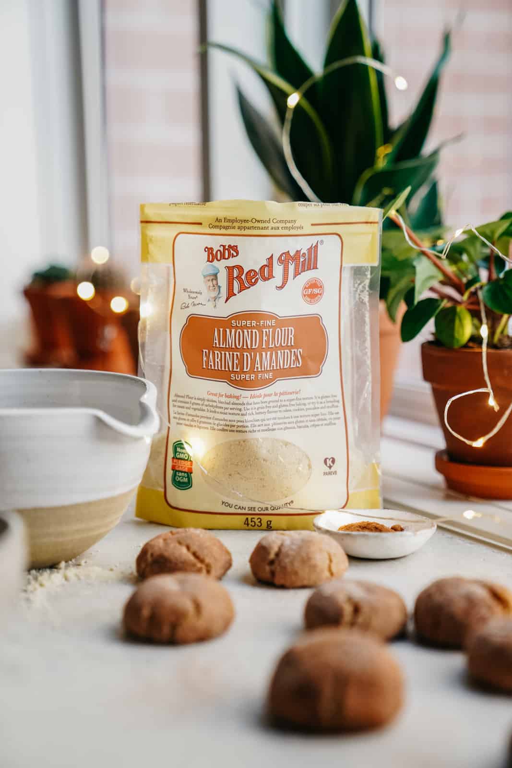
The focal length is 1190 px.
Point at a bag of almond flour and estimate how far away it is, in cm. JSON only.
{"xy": [261, 362], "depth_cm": 75.5}
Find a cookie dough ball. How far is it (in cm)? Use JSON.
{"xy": [335, 682], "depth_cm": 52.5}
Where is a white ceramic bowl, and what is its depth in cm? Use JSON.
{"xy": [376, 540], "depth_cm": 69.2}
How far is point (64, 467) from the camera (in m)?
0.63
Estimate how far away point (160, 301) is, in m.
0.78
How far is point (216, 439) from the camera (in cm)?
76.1
